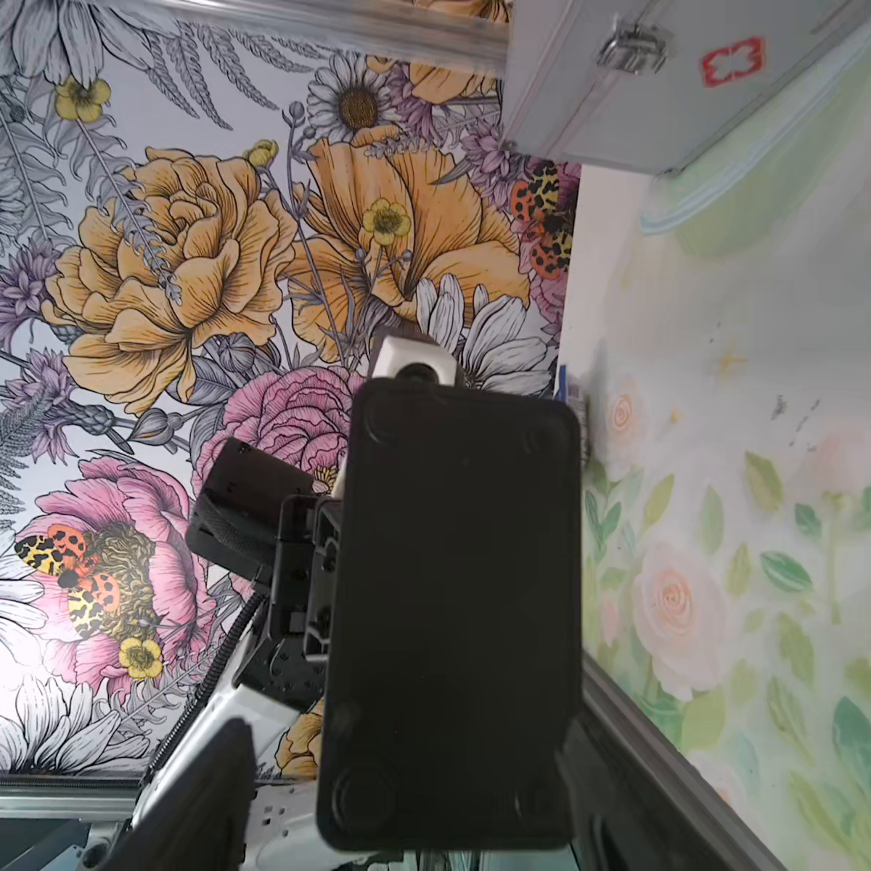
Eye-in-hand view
The alignment correction needed for the silver case at (668, 75) in the end effector's frame is 16.6 cm right and 15.3 cm up.
In the pointing direction, the distance still to close between the jaws and the silver case at (668, 75) is 32.9 cm.
